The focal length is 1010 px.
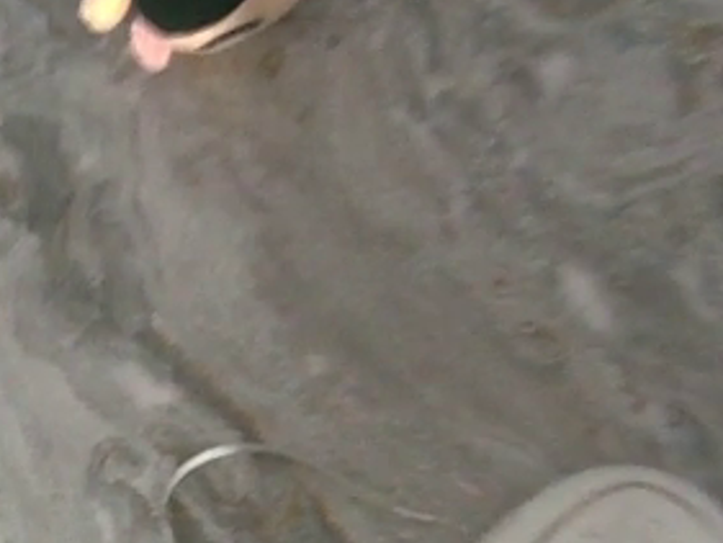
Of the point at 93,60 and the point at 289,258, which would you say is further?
the point at 93,60

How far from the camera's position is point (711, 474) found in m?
0.38

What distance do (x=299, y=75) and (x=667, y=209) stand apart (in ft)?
0.62

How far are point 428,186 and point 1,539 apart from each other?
25.2cm

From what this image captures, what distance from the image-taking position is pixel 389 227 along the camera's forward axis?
458mm

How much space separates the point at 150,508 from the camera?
1.410ft

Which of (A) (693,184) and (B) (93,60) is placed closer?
(A) (693,184)

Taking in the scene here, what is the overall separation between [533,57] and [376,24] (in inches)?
3.23

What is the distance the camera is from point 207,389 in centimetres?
44.7

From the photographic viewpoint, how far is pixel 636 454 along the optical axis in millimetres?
391

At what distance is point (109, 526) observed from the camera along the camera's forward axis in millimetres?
431

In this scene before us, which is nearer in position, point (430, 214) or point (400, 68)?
point (430, 214)

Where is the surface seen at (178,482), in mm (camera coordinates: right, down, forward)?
(-80, 92, 431)

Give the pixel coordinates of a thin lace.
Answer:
[171, 518]

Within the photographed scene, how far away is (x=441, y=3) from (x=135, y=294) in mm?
207

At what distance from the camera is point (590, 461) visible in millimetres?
395

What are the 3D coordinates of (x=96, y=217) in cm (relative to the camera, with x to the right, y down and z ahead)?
(-13.6, -2.8, 50.3)

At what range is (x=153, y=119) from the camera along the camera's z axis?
52.1 centimetres
